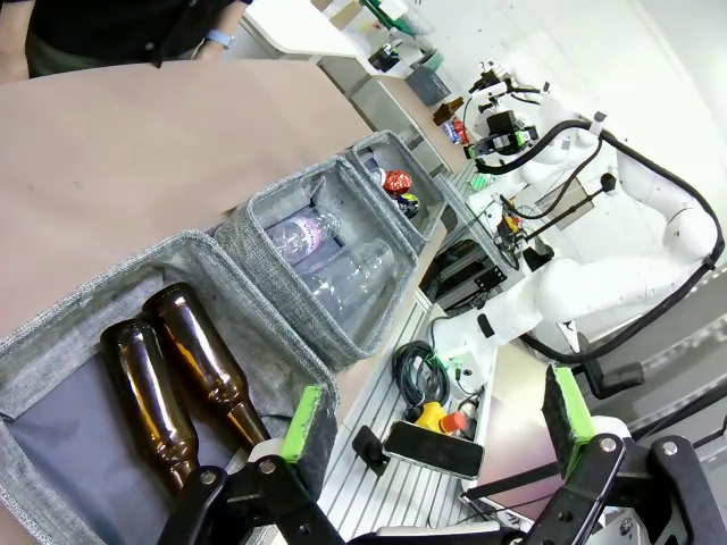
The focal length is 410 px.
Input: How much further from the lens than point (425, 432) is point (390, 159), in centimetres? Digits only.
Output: 29.3
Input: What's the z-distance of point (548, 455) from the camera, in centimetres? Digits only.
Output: 92.7
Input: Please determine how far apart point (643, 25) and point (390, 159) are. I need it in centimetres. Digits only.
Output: 300.3
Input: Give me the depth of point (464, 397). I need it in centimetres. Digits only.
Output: 95.1
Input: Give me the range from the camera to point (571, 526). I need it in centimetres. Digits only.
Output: 6.5
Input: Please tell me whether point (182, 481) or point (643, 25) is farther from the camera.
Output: point (643, 25)
